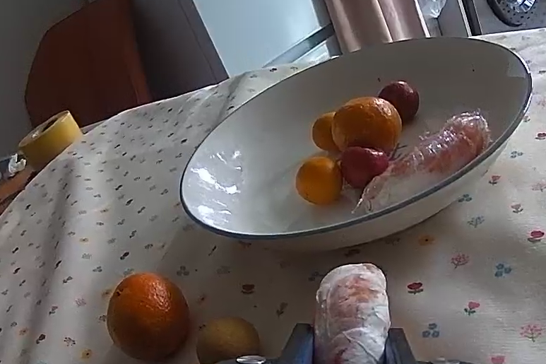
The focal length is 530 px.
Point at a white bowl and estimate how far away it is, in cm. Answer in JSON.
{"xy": [237, 183], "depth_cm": 30.7}
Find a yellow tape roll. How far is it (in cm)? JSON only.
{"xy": [61, 128], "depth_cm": 55.0}
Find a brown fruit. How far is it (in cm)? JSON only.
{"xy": [147, 314], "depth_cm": 22.0}
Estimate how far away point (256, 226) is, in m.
0.28
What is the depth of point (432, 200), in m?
0.21
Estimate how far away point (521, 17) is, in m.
1.74
